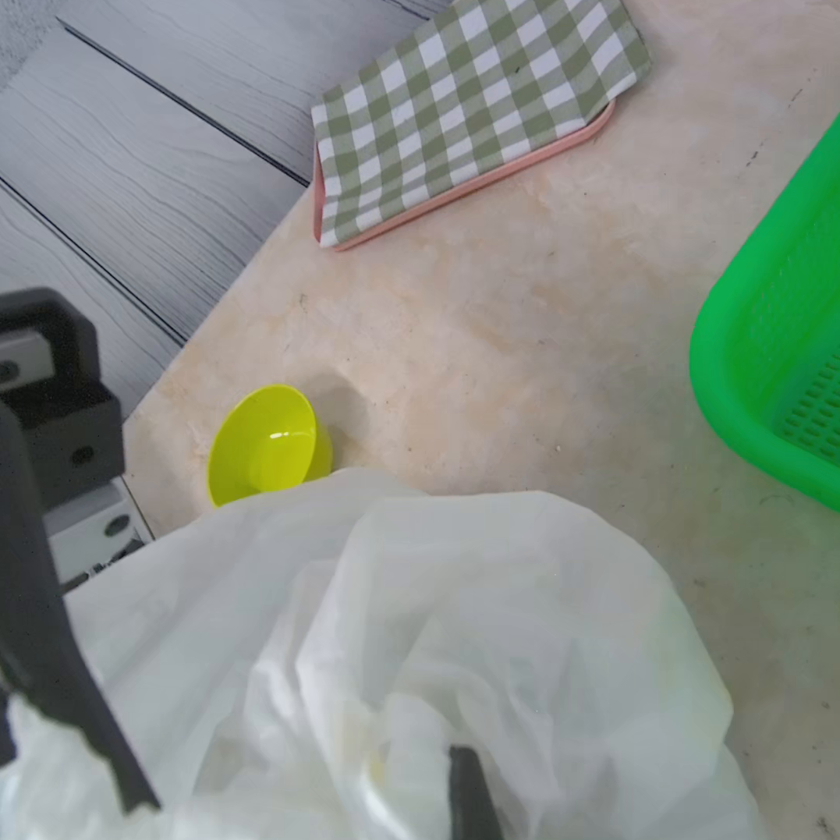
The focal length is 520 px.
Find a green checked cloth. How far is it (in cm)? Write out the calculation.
Location: (519, 63)
Edge pixels: (320, 167), (624, 8)
Apparent size = √((624 - 320)² + (167 - 8)²) = 343 px
Actual size ≈ 31.1 cm
Depth = focal length · actual size / apparent size = 520 · 31.1 / 343 = 47.1 cm
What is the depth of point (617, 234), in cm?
39.8
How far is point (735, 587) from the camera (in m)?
0.297
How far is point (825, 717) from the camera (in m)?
0.264
